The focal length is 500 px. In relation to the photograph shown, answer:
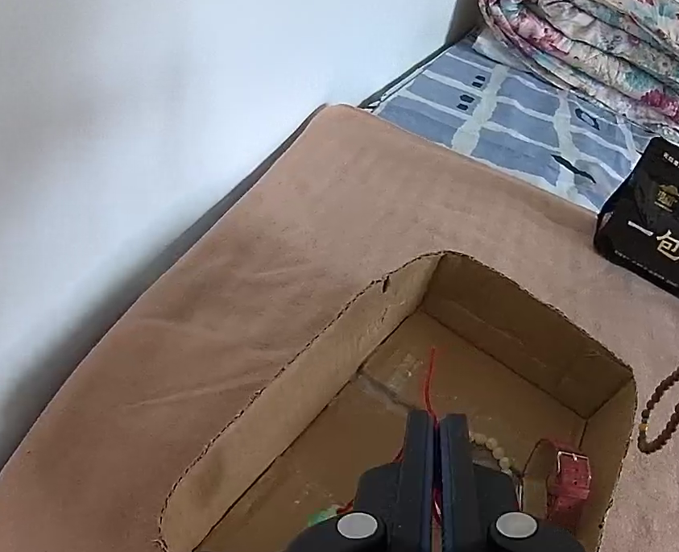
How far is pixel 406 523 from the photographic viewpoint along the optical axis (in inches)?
3.03

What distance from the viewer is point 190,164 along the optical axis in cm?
36.9

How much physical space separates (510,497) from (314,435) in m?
0.207

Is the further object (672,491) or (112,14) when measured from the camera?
(672,491)

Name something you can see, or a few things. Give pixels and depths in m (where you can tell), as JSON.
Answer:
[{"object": "red cord", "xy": [428, 375]}, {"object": "red watch strap", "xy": [569, 474], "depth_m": 0.219}, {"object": "green pendant", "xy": [320, 515]}, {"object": "cream bead bracelet", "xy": [495, 450]}, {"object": "open cardboard box", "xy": [301, 373], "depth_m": 0.249}]

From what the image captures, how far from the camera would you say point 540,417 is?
0.309 meters

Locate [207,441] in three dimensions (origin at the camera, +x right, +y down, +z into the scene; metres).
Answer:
(-0.078, 0.092, 0.266)

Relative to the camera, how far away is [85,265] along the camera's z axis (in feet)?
0.962

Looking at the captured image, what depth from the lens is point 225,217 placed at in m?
0.404

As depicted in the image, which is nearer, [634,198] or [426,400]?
[426,400]

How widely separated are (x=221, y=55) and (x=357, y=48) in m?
0.291

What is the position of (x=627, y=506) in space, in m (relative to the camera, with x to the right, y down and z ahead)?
(0.188, 0.156, 0.266)

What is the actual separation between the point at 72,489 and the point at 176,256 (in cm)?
21.4

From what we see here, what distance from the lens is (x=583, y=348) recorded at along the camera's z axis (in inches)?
11.63

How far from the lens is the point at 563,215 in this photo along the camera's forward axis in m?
0.518

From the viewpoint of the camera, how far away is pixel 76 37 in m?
0.208

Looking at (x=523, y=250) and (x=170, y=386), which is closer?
(x=170, y=386)

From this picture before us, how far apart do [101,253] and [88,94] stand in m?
0.109
